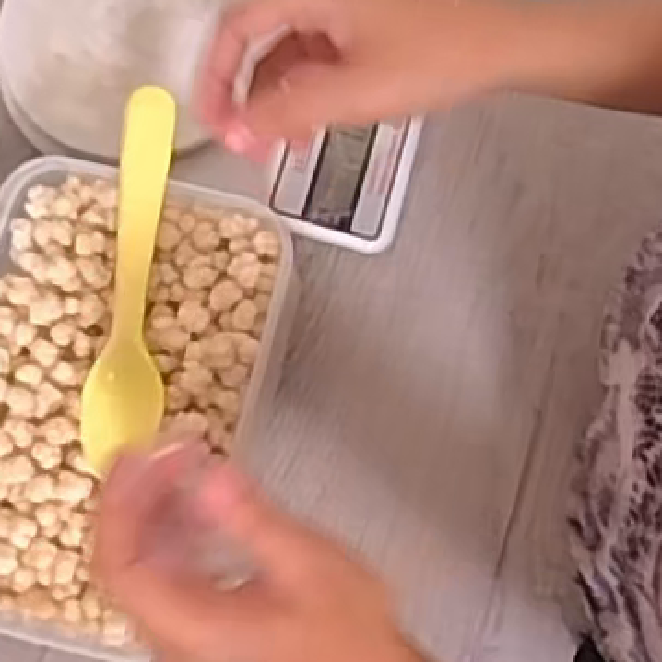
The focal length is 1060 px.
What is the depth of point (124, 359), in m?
0.413
